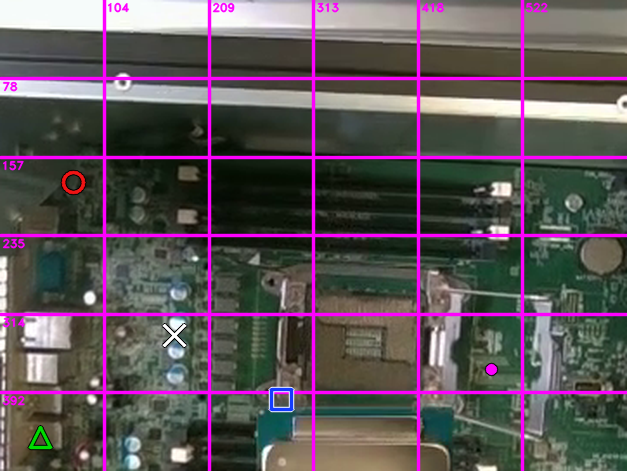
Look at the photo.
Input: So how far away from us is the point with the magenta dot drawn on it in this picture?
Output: 33.8 cm
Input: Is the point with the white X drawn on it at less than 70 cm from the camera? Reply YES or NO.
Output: YES
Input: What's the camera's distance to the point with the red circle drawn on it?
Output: 34.5 cm
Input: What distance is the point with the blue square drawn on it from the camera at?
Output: 33.4 cm
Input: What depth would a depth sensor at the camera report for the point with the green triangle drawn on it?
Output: 32.4 cm
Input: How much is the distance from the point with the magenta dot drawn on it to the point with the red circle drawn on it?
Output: 23.0 cm
